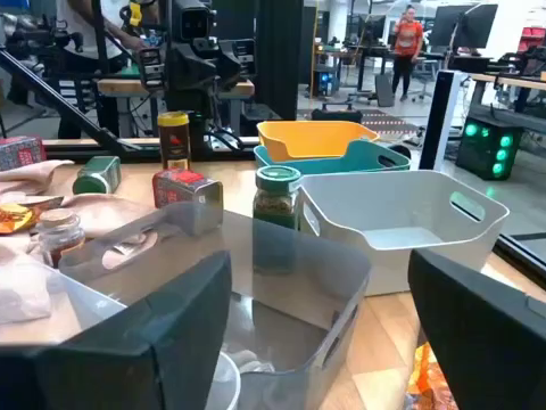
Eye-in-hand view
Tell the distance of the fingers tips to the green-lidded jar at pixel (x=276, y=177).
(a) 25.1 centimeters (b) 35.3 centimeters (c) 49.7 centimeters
a
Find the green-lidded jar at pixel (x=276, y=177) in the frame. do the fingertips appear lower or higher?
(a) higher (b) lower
b
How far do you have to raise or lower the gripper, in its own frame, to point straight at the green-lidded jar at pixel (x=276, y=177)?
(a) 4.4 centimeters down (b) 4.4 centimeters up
a
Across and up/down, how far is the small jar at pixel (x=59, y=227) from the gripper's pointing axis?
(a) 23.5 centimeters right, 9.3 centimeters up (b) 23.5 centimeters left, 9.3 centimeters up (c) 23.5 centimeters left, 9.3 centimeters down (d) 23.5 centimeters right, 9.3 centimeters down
c
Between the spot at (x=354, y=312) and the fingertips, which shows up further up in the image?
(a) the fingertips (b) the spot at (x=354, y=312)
a
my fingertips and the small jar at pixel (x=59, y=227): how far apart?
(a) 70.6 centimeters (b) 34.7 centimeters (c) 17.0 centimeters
b
